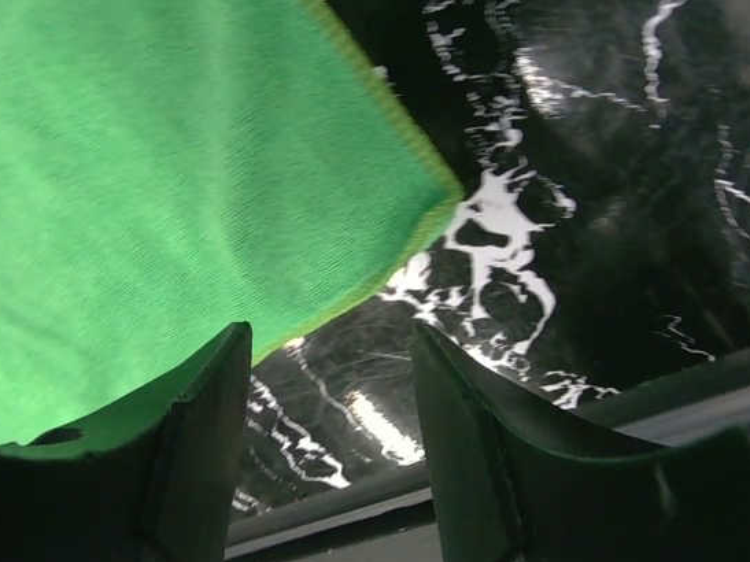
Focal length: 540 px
<question>What's the horizontal offset of the green cloth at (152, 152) from the tool tip in this view?</question>
<answer>0.059 m to the left.</answer>
<question>How far should I advance the hand so its fingertips are level with the green cloth?</question>
<answer>0.062 m.</answer>
